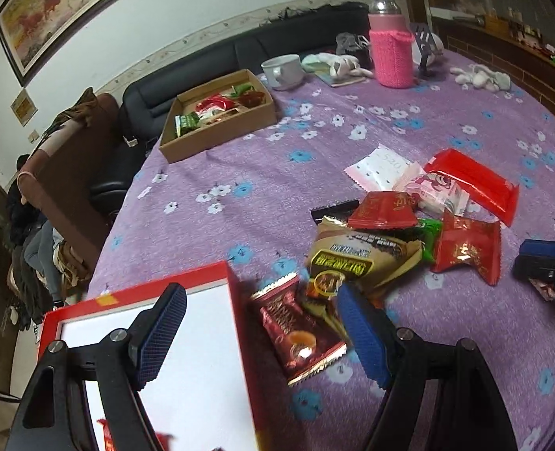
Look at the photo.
Range to the point at (106, 182)? I'd estimate 1.011 metres.
checking depth order, the point at (146, 242) or the point at (402, 266) nearer the camera? Closer: the point at (402, 266)
Guess how far the point at (286, 13) is from the lens. That's 1.085 metres.
need distance the point at (402, 266) to the point at (171, 65) Just about 1.624 metres.
How far away does the point at (310, 310) sit from the point where this was shot? Estimated at 0.157 metres.
How far off is the point at (171, 65) from whoever took this picture? Somewhere near 1.169 metres.
Q: distance between the point at (214, 122) and the point at (146, 242)? Roughly 0.228 metres.
What depth does the camera see the point at (214, 122) at? That's 0.369 metres.
